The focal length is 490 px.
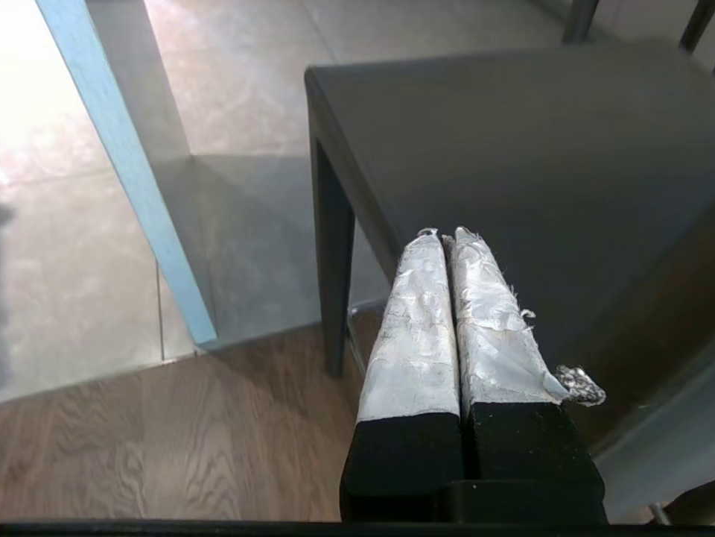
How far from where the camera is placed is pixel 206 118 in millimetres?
1468

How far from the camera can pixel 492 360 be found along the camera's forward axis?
0.299ft

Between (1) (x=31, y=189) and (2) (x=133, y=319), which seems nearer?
(2) (x=133, y=319)

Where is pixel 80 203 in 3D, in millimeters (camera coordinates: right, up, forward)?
(-654, 153, 1209)

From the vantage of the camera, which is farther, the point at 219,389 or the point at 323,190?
the point at 219,389

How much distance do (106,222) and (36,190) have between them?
0.224m

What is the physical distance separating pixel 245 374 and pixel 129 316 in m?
0.277

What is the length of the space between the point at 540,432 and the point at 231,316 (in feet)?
3.153

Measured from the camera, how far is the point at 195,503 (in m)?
0.762

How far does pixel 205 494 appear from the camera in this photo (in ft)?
2.525

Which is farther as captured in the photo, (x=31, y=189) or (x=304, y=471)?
(x=31, y=189)

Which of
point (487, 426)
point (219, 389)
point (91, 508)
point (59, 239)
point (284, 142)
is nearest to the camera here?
point (487, 426)

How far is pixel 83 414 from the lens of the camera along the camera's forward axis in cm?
85.6

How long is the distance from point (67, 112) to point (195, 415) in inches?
42.64

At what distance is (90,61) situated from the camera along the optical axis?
1.753 feet

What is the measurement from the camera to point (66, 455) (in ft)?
2.662

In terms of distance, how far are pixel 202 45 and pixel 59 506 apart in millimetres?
1540

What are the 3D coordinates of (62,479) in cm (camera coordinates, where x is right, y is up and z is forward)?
(-45.7, -32.9, 78.5)

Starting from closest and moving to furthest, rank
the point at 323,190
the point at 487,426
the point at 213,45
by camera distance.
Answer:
the point at 487,426 < the point at 323,190 < the point at 213,45

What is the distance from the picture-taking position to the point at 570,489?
6.4 centimetres

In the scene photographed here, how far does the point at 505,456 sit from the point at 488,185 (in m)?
0.296

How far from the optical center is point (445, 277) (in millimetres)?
120

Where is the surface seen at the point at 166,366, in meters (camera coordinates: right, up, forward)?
(-0.347, -0.180, 0.918)
